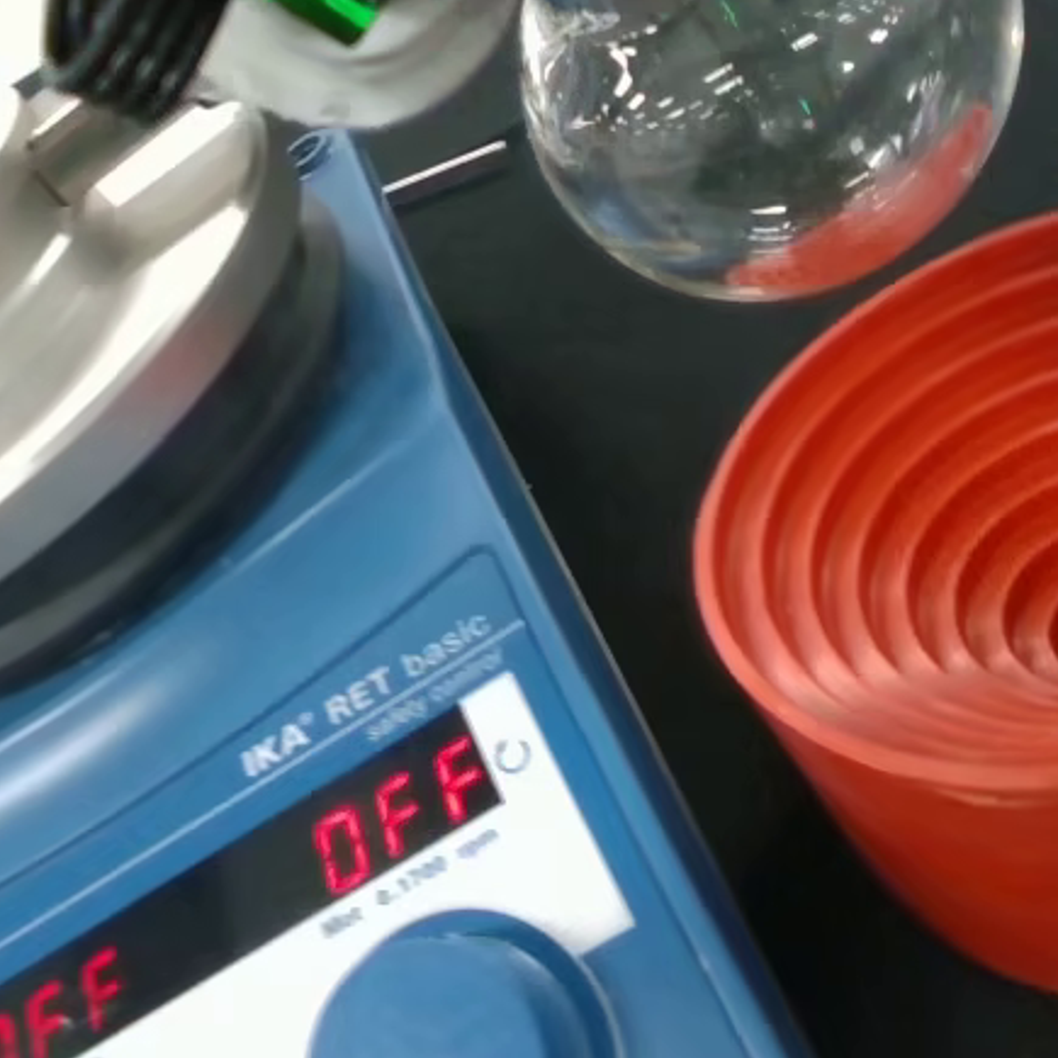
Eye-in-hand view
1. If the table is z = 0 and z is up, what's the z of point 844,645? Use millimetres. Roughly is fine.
33 millimetres
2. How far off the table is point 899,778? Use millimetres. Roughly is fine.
47 millimetres
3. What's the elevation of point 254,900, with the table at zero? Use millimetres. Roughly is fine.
47 millimetres
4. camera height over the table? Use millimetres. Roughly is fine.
187 millimetres
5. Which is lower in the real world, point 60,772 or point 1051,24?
Point 1051,24
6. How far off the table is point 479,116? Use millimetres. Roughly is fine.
0 millimetres
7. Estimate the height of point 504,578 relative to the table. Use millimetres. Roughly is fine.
55 millimetres
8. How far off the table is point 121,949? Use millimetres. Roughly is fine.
48 millimetres
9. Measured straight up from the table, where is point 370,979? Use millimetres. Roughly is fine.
53 millimetres
